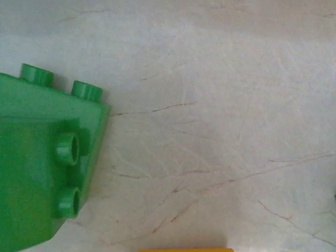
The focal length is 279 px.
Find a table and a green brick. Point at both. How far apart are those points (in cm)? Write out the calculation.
Table: at (247, 100), depth ≈ 10.5 cm
Green brick: at (27, 172), depth ≈ 6.7 cm
Gap in the image plane ≈ 6.6 cm
Depth gap = 10.5 - 6.7 = 3.8 cm
Straight-line distance = sqrt(gap in the image plane^2 + depth gap^2) = sqrt(6.6^2 + 3.8^2) = 7.6 cm
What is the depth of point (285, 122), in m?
0.108
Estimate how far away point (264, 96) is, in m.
0.105
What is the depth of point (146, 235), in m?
0.111
